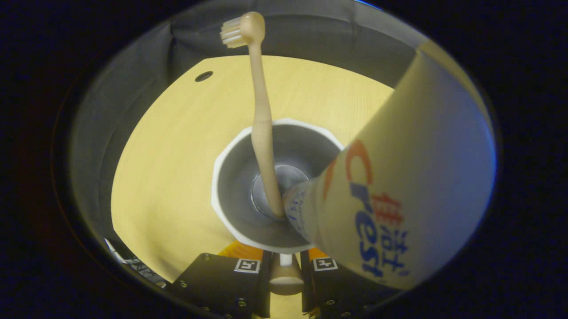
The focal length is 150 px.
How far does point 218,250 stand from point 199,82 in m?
0.397

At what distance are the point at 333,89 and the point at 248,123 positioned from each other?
18.5 cm

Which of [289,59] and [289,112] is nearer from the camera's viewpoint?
[289,112]

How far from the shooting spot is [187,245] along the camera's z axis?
14.2cm

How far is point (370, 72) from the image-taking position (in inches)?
11.55

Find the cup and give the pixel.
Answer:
(231,177)

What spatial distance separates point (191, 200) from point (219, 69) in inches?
14.27

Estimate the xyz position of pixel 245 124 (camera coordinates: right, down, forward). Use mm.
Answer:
(-59, -67, 202)

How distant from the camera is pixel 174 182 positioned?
17.3 cm

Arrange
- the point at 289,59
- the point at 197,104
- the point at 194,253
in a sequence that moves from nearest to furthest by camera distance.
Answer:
the point at 194,253
the point at 197,104
the point at 289,59

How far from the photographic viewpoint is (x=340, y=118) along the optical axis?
0.211 meters

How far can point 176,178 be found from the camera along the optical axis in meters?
0.175

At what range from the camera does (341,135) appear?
0.654 ft

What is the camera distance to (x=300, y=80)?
0.799 ft

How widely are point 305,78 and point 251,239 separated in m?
0.318

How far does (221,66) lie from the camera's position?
277mm

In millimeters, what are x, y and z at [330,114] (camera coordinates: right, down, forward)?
(76, -92, 213)

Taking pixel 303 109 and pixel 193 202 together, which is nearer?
pixel 193 202
